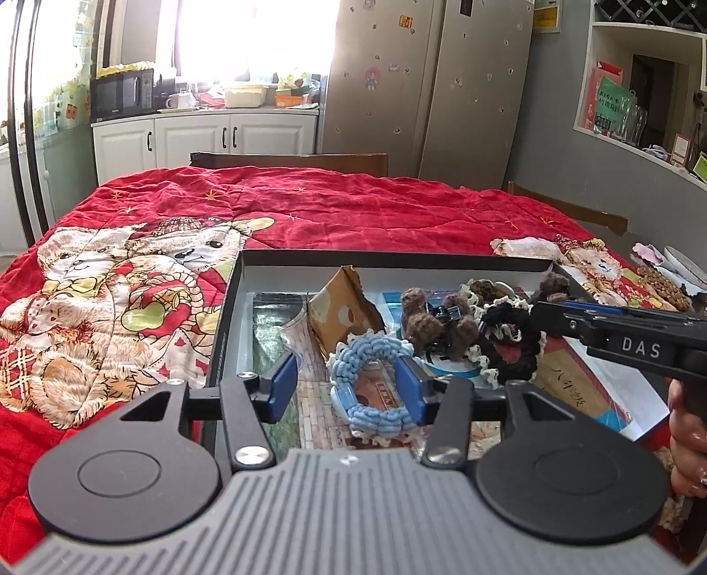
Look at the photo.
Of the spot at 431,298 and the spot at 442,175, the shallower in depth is the spot at 431,298.
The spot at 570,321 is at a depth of 16.9 cm.
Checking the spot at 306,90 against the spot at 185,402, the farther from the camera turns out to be the spot at 306,90.
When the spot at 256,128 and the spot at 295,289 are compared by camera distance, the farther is the spot at 256,128.
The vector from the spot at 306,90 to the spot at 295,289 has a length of 171.6 cm.
